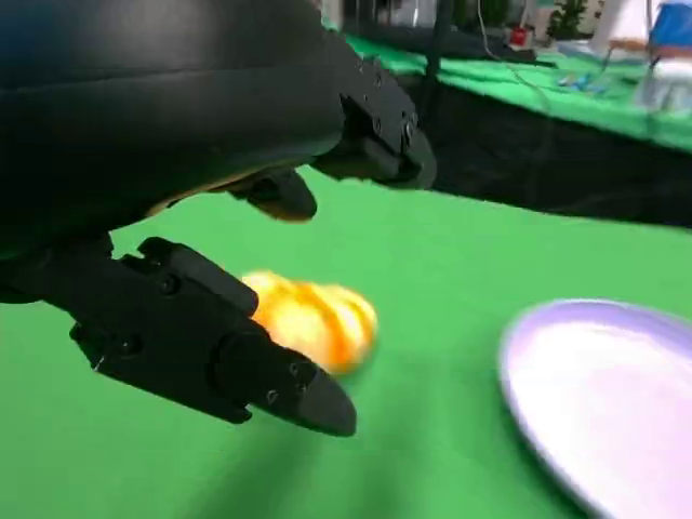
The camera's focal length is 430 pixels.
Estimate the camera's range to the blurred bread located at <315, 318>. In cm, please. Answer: 24
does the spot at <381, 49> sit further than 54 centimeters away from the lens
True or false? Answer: True
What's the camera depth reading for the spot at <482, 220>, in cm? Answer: 48
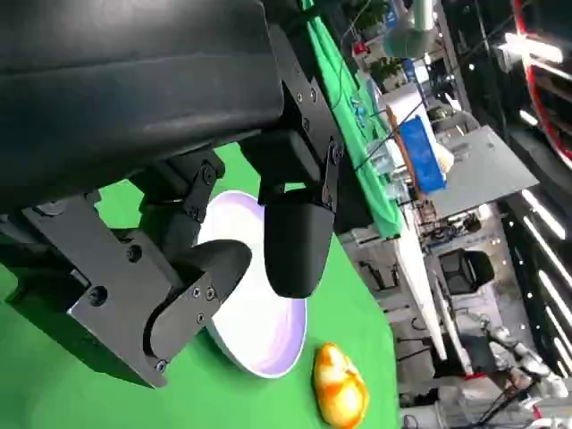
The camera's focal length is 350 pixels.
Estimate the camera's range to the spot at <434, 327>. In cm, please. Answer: 147
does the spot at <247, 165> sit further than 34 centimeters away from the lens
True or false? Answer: True
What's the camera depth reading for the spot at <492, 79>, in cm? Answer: 422
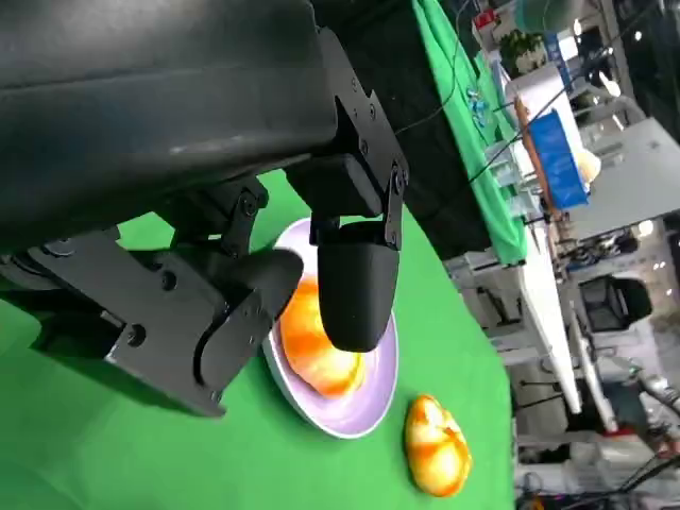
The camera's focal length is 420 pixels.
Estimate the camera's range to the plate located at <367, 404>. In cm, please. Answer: 40
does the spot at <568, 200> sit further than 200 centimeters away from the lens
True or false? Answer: False
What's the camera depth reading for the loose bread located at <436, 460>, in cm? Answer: 43
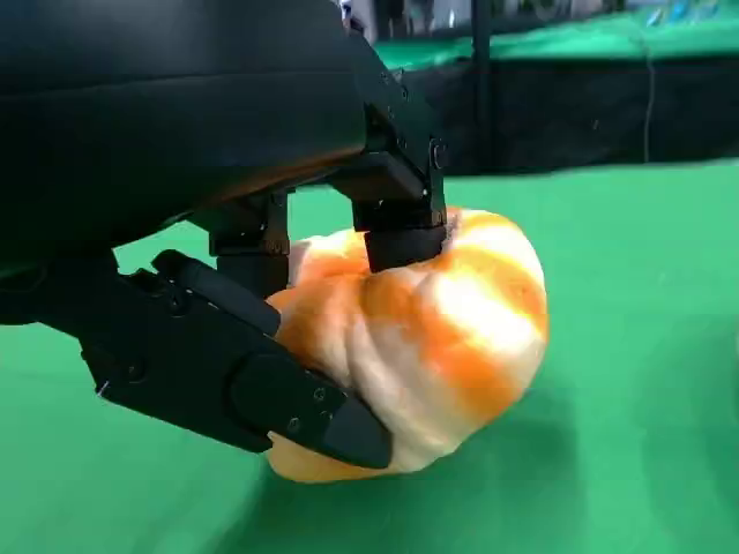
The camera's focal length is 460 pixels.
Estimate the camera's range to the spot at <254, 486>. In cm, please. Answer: 16
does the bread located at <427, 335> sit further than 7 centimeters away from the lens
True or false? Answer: True
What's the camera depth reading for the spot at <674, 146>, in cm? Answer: 61
